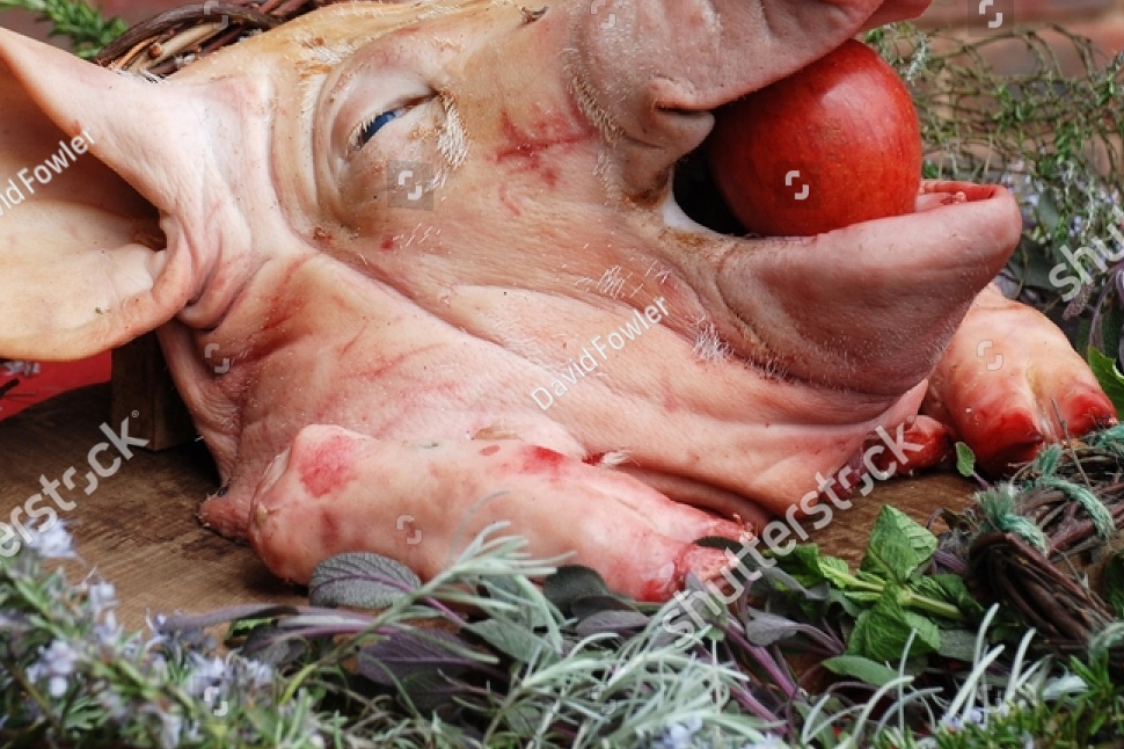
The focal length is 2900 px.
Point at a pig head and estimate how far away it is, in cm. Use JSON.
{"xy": [437, 231], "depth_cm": 100.1}
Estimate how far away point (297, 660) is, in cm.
88.8
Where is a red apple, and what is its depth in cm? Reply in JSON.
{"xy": [819, 147], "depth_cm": 95.0}
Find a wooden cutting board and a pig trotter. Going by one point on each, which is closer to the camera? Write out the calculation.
Wooden cutting board: pixel (170, 497), depth ≈ 105.2 cm
Pig trotter: pixel (473, 499), depth ≈ 93.3 cm
Compare the depths: 93.3 < 105.2
Answer: pig trotter
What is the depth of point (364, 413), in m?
0.984
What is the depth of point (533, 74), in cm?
98.6
